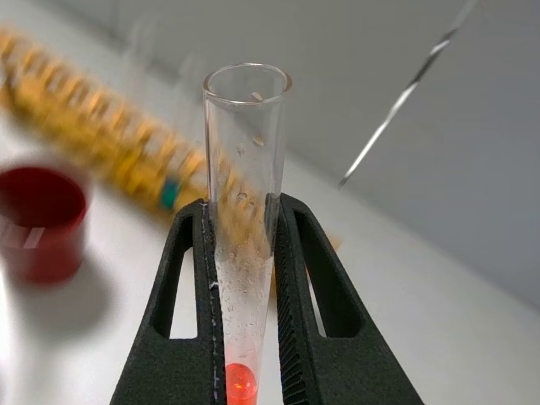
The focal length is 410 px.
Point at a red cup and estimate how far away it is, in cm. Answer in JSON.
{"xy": [37, 203], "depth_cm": 36.0}
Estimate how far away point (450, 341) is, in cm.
44.0
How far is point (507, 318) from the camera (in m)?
0.480
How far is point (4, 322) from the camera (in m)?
0.340
